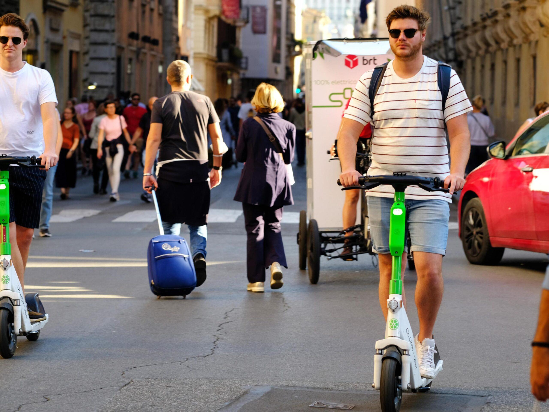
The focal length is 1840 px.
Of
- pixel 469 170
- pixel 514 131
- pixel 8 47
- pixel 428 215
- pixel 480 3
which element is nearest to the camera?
pixel 428 215

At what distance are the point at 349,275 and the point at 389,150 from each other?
340 inches

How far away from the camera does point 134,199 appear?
33.7m

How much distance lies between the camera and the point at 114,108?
34.2m

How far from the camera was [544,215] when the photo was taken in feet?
54.9

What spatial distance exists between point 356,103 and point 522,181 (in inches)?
325

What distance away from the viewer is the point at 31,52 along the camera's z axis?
4898 centimetres

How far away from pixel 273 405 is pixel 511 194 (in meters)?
8.98

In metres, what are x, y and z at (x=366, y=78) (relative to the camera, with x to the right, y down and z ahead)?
(0.47, -0.65, 9.37)

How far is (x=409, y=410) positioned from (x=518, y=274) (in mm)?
9144

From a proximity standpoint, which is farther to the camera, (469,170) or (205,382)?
(469,170)

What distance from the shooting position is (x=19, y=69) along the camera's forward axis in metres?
11.6

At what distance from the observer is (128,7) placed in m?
71.7

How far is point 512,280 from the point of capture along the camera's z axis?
56.3ft

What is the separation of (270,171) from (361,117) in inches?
255

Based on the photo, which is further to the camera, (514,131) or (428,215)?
(514,131)

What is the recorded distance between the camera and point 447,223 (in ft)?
30.6

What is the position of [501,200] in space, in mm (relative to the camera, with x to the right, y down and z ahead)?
(2233, -49, 18107)

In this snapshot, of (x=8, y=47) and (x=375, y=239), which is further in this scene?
(x=8, y=47)

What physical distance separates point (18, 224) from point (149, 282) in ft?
14.9

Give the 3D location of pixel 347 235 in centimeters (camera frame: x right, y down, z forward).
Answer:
(68, 28, 1716)

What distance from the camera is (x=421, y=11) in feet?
30.2

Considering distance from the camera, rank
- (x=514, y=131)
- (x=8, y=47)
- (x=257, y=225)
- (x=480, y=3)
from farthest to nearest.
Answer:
(x=480, y=3), (x=514, y=131), (x=257, y=225), (x=8, y=47)
